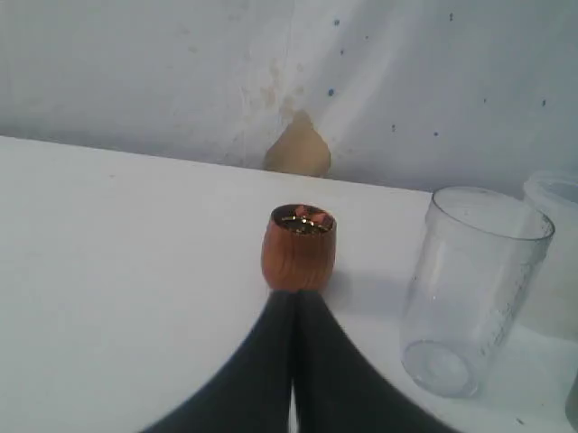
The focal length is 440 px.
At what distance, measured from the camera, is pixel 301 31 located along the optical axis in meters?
0.682

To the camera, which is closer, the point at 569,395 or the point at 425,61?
the point at 569,395

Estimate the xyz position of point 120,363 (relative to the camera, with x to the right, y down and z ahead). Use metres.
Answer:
(-0.127, 0.127, 0.341)

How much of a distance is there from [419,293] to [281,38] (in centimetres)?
48.3

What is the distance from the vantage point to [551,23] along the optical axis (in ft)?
2.169

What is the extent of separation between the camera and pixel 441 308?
32.3cm

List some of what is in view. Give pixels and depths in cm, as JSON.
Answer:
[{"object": "measuring cup", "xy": [469, 288], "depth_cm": 30.6}, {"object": "wooden cup", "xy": [298, 248], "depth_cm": 40.5}]

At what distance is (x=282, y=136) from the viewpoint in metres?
0.757

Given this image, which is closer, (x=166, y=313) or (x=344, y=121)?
(x=166, y=313)

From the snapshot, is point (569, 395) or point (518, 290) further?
point (569, 395)

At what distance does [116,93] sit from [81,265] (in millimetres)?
387

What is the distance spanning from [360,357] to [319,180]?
26.21 inches

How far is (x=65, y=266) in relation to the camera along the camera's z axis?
1.449ft

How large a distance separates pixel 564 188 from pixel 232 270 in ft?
1.191

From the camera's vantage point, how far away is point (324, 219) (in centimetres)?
44.8

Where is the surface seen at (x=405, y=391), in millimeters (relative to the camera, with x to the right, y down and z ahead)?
(93, 154, 355)

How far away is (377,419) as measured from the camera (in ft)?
0.206

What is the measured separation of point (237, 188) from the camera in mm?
672
